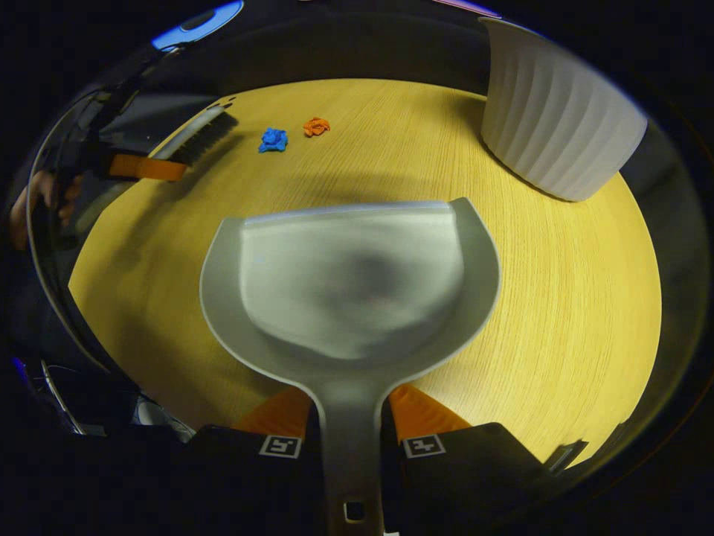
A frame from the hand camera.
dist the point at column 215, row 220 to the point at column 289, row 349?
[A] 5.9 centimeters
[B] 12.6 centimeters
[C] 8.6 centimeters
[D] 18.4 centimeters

[D]

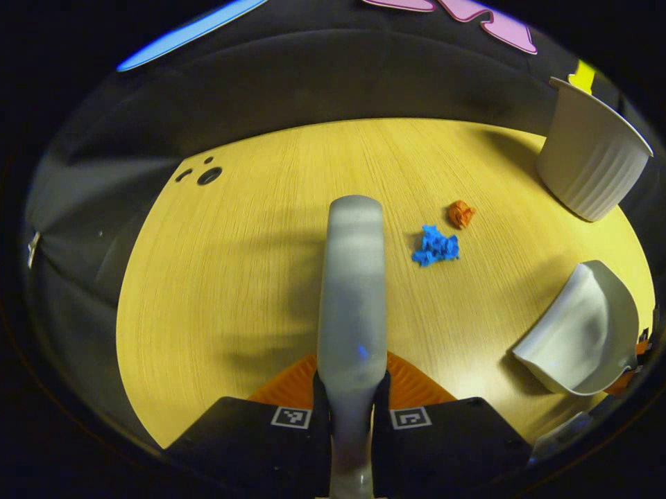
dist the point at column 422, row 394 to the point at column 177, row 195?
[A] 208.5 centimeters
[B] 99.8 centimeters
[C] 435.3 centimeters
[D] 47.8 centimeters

[D]

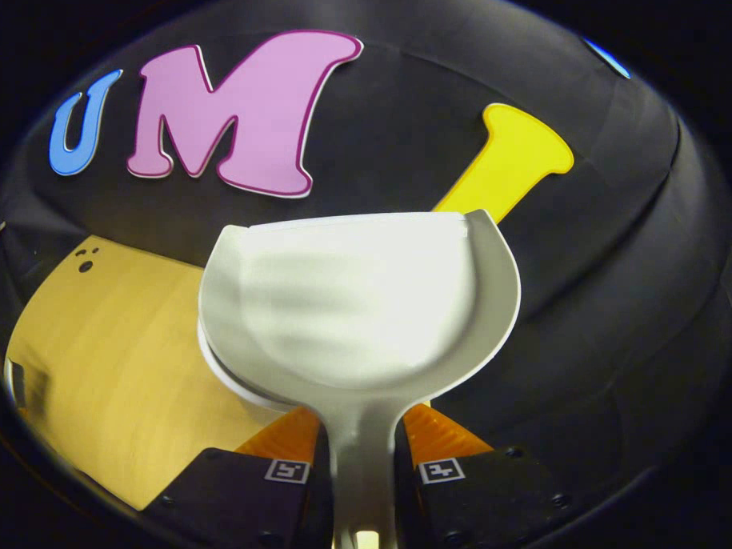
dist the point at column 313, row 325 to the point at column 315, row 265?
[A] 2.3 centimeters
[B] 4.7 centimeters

[B]

